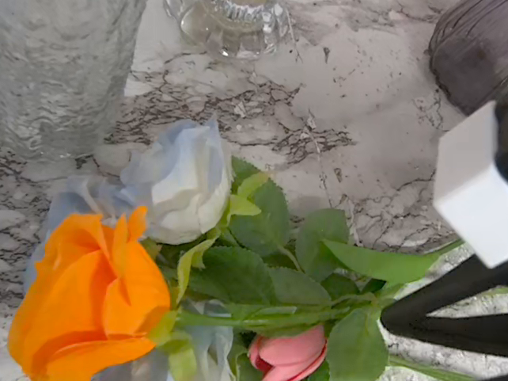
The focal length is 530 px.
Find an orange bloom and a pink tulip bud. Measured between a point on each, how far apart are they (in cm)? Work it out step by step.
Orange bloom: at (91, 314), depth ≈ 17.0 cm
Pink tulip bud: at (286, 356), depth ≈ 23.6 cm
Difference across the image ≈ 6.7 cm
Depth difference = 23.6 - 17.0 = 6.6 cm
Straight-line distance = sqrt(difference across the image^2 + depth difference^2) = sqrt(6.7^2 + 6.6^2) = 9.4 cm
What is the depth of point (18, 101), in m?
0.247
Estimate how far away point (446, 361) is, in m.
0.367
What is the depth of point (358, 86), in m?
0.423
